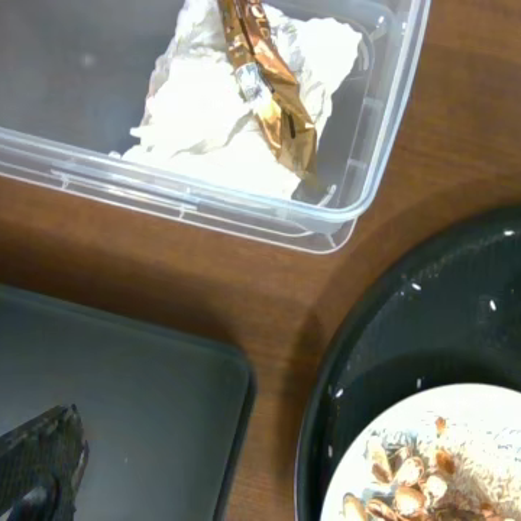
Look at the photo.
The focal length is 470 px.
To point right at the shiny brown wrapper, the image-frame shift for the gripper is up.
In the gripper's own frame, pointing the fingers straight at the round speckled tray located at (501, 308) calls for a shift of 12 centimeters to the right and 10 centimeters down.
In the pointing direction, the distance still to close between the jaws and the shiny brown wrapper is 25 centimeters.
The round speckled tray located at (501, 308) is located 26 centimeters from the end effector's fingertips.
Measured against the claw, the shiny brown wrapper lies left.
